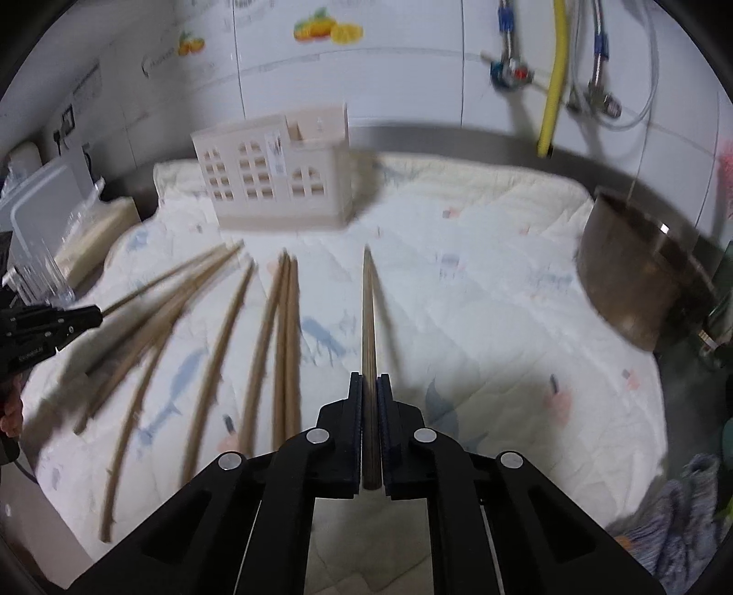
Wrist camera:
Question: distance camera pixel <515, 422>
Answer: It's 5.8 inches away.

Question: Next, the distance between pixel <532, 229> and pixel <494, 107>.
Answer: About 7.1 inches, straight-line.

Question: Given pixel <172, 463> and pixel <494, 107>, return the one closer to the camera.
Answer: Going with pixel <172, 463>.

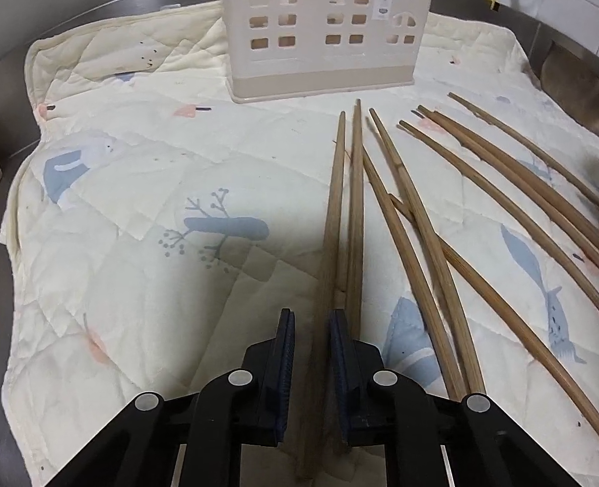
Question: distance camera pixel <284, 406>
Answer: It's 2.9 inches away.

Question: Next, the distance between pixel <284, 406> and pixel <276, 47>.
Answer: About 9.5 inches, straight-line.

Question: Given pixel <201, 17> and pixel <194, 346>, return the one closer to the camera.
Answer: Going with pixel <194, 346>.

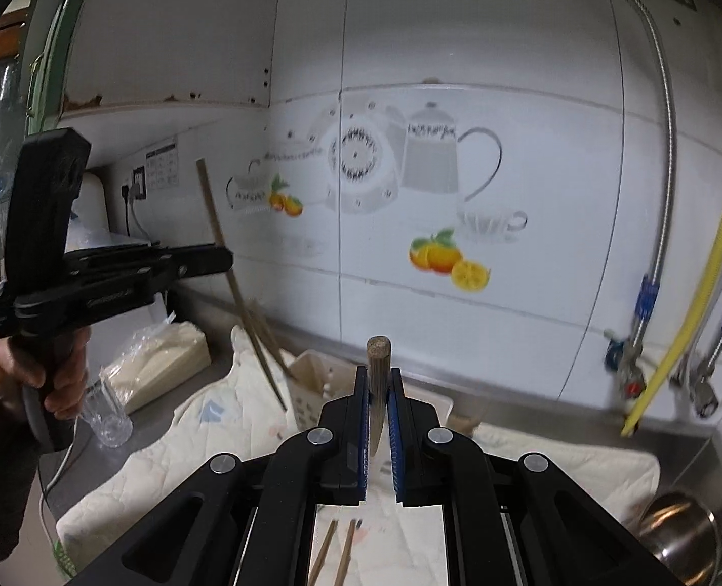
Question: distance camera pixel <469, 209>
Answer: It's 12.4 inches away.

Question: Next, the distance between pixel <377, 192> and pixel <110, 309>.
Answer: About 12.3 inches, straight-line.

Question: Given pixel <337, 557> and pixel <110, 309>, return the one closer to the camera.
Answer: Going with pixel <110, 309>.

